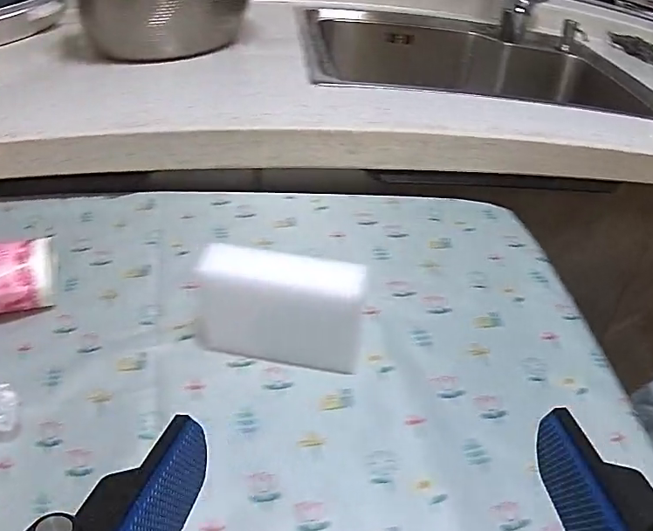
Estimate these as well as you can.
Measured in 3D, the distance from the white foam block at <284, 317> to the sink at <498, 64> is 0.793 meters.
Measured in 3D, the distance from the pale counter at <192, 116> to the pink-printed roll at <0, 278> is 0.232 meters.
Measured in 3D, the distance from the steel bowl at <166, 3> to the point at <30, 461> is 0.505 meters.
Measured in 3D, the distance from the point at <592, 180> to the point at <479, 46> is 0.478 meters.
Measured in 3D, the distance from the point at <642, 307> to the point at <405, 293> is 0.516 meters.
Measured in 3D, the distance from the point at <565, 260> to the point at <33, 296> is 0.583 meters.
